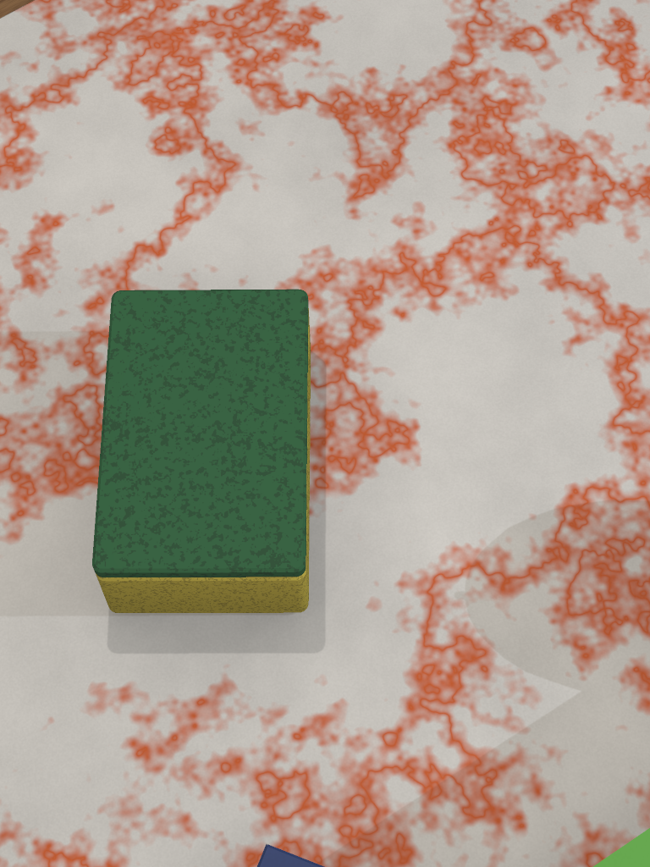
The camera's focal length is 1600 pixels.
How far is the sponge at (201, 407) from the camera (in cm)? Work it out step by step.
Real span ≈ 10.8 cm
Edges: (200, 612), (203, 289)
Apparent span = √((203 − 200)² + (612 − 289)²) = 323 px
Distance from the camera = focal length × real span ÷ apparent span = 1600 × 10.8 ÷ 323 = 53.5 cm
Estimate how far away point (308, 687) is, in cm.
51.6
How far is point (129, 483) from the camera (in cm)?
50.6
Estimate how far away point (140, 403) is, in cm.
51.8
